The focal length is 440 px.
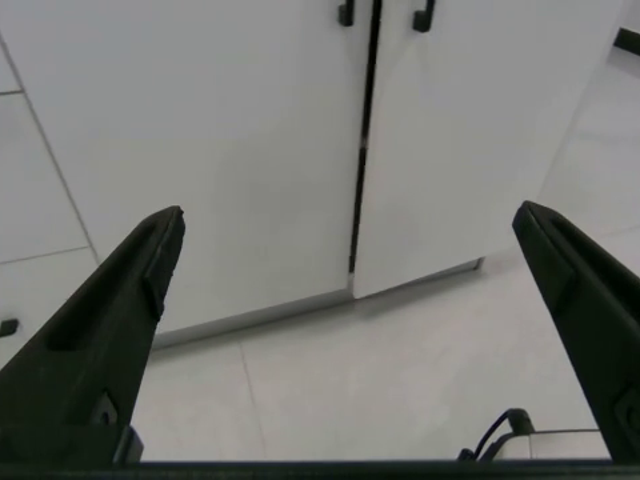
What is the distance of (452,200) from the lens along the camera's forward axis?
0.71m

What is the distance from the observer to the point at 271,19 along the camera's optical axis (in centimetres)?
46.9

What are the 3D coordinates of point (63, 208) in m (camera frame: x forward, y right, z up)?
(0.532, -0.310, 0.038)

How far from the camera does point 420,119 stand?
0.60m

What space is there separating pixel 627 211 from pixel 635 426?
1321mm

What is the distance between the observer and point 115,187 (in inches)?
21.01

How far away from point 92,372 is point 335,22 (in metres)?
0.49

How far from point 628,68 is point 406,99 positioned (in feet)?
5.74

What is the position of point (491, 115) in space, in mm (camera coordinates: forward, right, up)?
(635, 247, 179)

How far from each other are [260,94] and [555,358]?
0.70 meters

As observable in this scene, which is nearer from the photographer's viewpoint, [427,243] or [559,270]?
[559,270]

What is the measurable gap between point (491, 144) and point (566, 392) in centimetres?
45.8

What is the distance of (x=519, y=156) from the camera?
2.305ft

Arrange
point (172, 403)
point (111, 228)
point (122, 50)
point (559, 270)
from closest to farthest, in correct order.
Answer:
point (559, 270), point (122, 50), point (111, 228), point (172, 403)

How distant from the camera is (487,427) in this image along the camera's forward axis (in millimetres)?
717

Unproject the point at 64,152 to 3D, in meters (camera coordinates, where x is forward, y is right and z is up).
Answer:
(0.493, -0.286, 0.097)

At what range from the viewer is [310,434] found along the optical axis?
694mm

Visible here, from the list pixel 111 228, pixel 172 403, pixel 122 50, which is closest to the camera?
pixel 122 50

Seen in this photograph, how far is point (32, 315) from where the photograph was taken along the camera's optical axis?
0.61 meters

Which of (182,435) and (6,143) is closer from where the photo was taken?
(6,143)

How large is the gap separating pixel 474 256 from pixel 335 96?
0.45m

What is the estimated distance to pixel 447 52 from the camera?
1.817 ft
